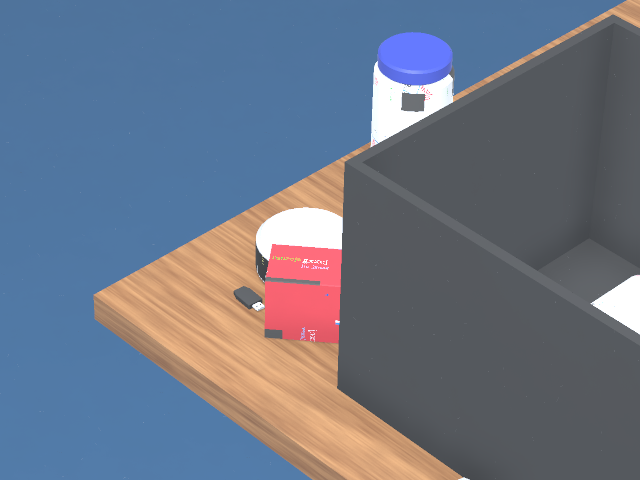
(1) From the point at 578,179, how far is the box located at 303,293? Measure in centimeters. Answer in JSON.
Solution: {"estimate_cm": 26}
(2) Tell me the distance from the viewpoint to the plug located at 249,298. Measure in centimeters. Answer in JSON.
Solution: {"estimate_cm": 187}
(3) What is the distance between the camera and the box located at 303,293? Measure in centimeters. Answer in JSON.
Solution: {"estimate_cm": 180}
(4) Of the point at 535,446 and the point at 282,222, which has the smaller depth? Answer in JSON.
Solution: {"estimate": "point at 535,446"}
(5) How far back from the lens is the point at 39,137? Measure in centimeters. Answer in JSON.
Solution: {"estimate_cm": 352}
